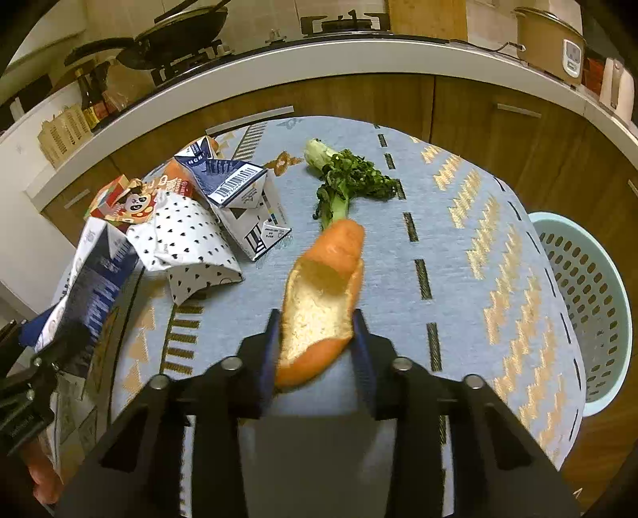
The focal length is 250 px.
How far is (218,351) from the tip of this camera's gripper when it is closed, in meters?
0.07

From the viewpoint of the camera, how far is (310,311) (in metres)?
0.11

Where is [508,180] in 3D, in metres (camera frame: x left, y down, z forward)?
(-0.456, -0.190, 0.433)

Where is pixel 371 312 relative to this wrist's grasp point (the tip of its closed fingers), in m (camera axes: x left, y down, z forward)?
(-0.029, -0.007, 0.003)

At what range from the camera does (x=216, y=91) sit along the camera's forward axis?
269mm

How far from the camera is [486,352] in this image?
103 mm

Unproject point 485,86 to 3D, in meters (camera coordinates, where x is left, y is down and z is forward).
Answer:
(-0.286, -0.295, 0.264)

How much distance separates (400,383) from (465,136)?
0.47 metres

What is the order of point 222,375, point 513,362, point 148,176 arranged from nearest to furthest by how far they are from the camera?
point 222,375
point 513,362
point 148,176

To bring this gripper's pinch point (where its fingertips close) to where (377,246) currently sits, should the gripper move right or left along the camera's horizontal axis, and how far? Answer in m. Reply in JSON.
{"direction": "right", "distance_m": 0.038}

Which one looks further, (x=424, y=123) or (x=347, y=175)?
(x=424, y=123)

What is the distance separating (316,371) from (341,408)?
2.4 cm

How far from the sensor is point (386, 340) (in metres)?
0.09

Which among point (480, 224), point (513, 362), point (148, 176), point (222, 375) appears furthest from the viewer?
point (148, 176)

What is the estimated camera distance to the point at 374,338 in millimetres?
95

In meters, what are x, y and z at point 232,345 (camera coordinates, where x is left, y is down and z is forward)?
(0.052, 0.052, 0.137)

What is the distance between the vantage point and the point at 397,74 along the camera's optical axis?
0.27 meters

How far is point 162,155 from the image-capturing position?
0.35 m

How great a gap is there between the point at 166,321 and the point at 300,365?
115 mm

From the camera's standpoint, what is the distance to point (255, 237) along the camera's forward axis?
159 millimetres

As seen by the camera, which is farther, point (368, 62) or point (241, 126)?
point (241, 126)

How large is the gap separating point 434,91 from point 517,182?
13.58 inches

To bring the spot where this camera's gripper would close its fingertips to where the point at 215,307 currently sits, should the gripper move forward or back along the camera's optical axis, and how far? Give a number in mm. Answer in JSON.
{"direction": "forward", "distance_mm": 25}

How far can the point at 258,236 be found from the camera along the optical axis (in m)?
0.16

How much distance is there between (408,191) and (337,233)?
0.09 metres

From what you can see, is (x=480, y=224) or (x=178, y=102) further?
(x=178, y=102)
